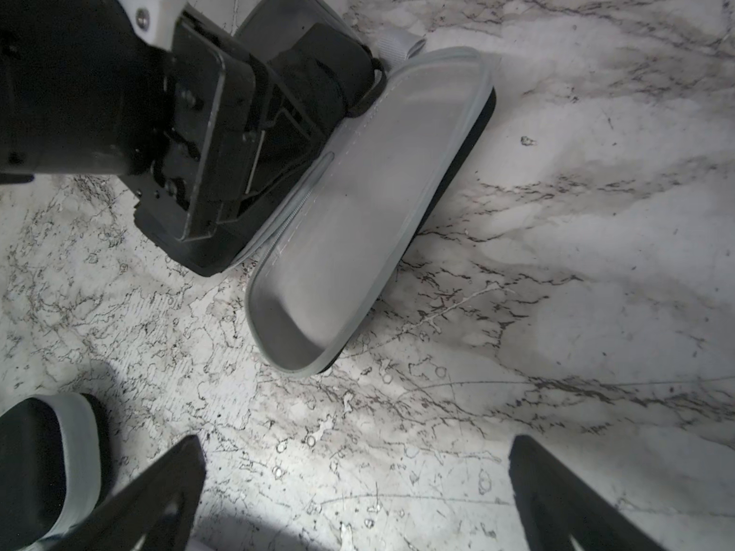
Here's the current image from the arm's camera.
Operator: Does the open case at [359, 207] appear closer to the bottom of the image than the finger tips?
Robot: No.
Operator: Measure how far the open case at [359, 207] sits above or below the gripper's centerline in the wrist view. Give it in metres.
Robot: Up: 0.033 meters.
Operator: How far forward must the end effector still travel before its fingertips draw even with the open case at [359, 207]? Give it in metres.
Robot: ~0.136 meters.
